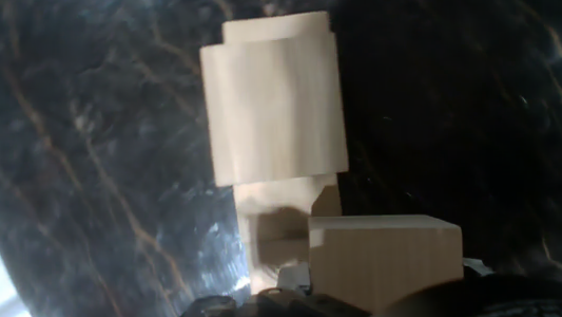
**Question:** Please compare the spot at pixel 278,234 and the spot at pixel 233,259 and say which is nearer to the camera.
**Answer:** That would be the spot at pixel 278,234.

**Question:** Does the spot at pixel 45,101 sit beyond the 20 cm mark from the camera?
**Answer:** Yes

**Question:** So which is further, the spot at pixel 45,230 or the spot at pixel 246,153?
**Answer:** My answer is the spot at pixel 45,230.

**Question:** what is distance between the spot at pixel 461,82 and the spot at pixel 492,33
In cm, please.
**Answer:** roughly 3.9 cm

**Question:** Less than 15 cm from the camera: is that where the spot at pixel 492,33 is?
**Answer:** No

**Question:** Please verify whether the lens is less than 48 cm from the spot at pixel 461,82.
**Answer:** Yes

